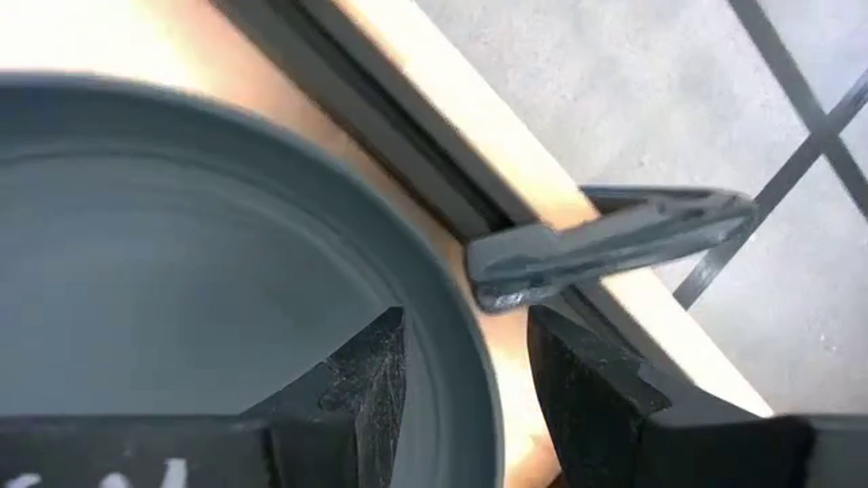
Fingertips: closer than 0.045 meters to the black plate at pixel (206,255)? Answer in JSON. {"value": false}
